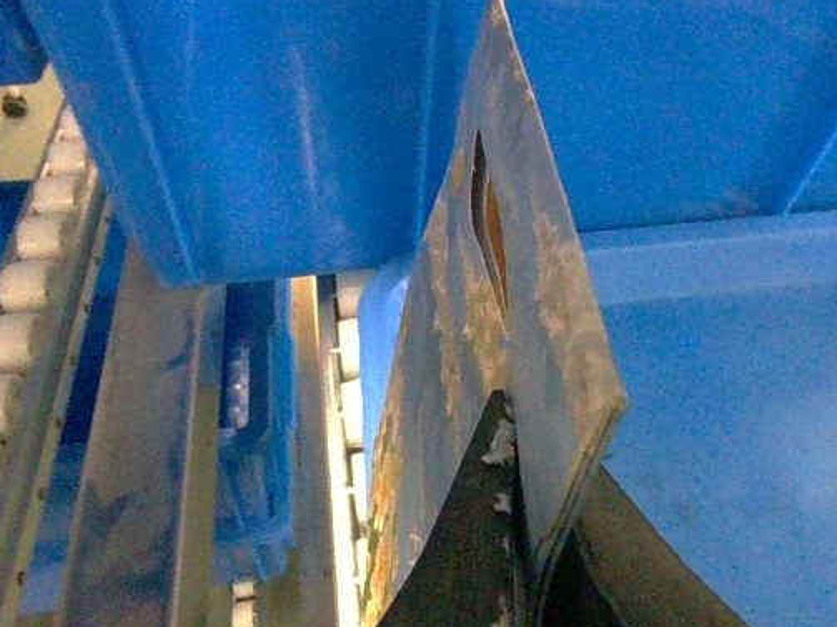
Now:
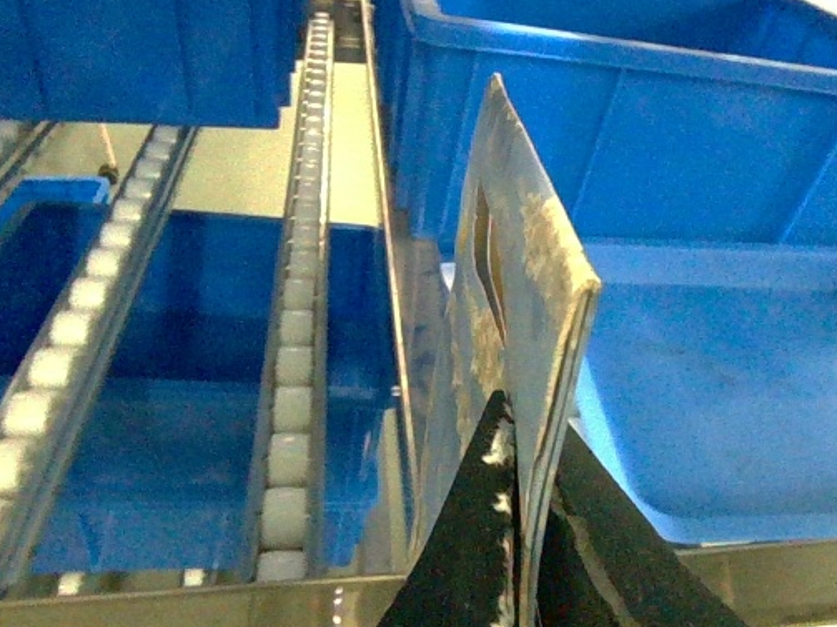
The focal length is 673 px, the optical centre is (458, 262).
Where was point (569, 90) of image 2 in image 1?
[336, 20]
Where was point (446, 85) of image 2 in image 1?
[68, 48]
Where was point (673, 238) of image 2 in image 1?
[606, 228]
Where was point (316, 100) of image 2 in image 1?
hidden
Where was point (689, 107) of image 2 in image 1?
[595, 16]
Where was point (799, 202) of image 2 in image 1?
[819, 145]
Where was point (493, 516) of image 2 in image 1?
on the gripper
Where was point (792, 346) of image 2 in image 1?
[808, 409]
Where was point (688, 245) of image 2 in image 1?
[631, 238]
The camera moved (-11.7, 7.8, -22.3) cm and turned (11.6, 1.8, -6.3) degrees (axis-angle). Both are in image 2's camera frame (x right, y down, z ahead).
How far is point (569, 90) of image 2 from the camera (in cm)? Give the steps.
Match in image 1: (336, 20)
Lens distortion: small
With the camera's turn undone = (336, 20) rotated by (-11.6, -1.8, 6.3) degrees = (340, 152)
Shift in x = 340 − 569 = -229 px
Pixels from centre = 340 − 458 = -118 px
Depth = (focal length × move right − pixels from centre × move ahead) / shift = (673 × (-11.7) − (-118) × (-22.3)) / (-229) = (-7874.1 − 2631.4) / (-229) = -10505.5 / (-229) = 45.9 cm
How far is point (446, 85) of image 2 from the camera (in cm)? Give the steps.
Match in image 1: (68, 48)
Lens distortion: small
With the camera's turn undone = (68, 48) rotated by (-11.6, -1.8, 6.3) degrees = (77, 147)
Shift in x = 77 − 446 = -369 px
Pixels from centre = 77 − 458 = -381 px
Depth = (focal length × move right − pixels from centre × move ahead) / shift = (673 × (-11.7) − (-381) × (-22.3)) / (-369) = (-7874.1 − 8496.3) / (-369) = -16370.4 / (-369) = 44.4 cm
